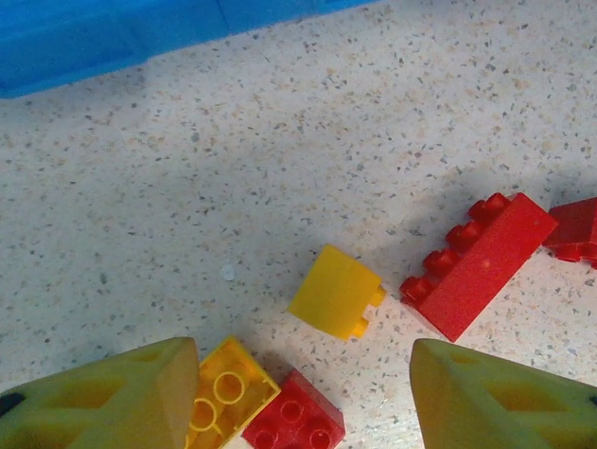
Range to the tipped yellow lego at <335, 293>? In millimetres, please. Approximately 148 mm
Please tell me the depth of the long red lego at <476, 263> as seen from the camera. In millimetres, please. Approximately 143 mm
The blue tray at <79, 44>: less than 63 mm from camera? Reply YES or NO. NO
please estimate depth for pixel <117, 359>
In millimetres, please. Approximately 77 mm
In terms of distance to the camera, which is greater: pixel <557, 412> or pixel <543, 257>? Pixel <543, 257>
Any idea how far the tipped yellow lego at <335, 293> is from the long red lego at <476, 263>? In millimetres, please. Approximately 56 mm
